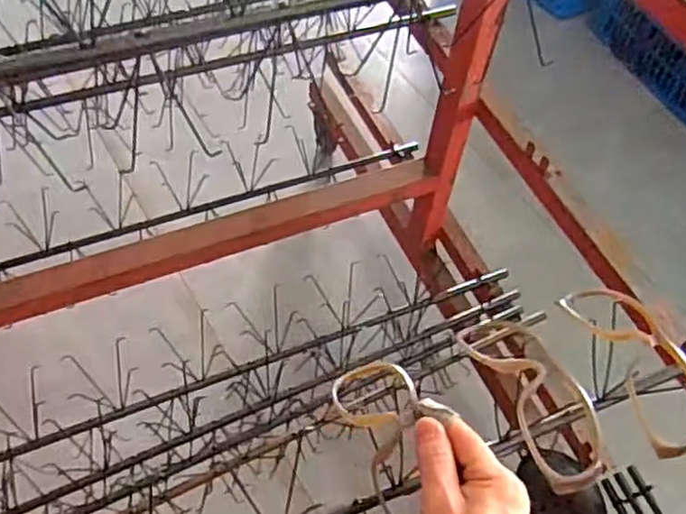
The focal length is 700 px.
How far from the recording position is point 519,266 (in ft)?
3.860

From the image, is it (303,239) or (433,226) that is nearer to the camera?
(433,226)

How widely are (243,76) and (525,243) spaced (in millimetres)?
559

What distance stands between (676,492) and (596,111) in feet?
2.272

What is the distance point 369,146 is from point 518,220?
27.4 centimetres

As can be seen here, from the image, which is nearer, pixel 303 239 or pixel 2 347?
pixel 2 347

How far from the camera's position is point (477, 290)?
3.092ft

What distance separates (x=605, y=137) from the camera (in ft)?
4.360

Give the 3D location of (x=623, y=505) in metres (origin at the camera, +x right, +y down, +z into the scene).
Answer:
(0.341, 0.303, 0.865)

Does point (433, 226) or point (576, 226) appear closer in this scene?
point (576, 226)

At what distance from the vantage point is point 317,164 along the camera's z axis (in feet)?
4.224

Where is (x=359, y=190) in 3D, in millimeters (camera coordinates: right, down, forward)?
(21, -85, 904)

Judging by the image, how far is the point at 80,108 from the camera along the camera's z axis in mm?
811

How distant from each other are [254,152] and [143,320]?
29.3cm

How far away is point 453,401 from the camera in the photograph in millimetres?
909

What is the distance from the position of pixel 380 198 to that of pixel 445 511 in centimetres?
55.6

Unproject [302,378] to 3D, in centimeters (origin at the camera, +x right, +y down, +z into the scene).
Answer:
(-5.0, 15.2, 88.0)

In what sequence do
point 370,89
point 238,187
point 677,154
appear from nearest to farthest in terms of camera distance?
point 238,187
point 370,89
point 677,154

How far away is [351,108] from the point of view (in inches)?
44.30

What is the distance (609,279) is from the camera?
0.682 meters

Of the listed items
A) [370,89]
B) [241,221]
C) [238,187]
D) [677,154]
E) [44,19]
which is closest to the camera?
[44,19]

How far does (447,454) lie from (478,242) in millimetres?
811

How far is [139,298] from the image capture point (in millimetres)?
1009
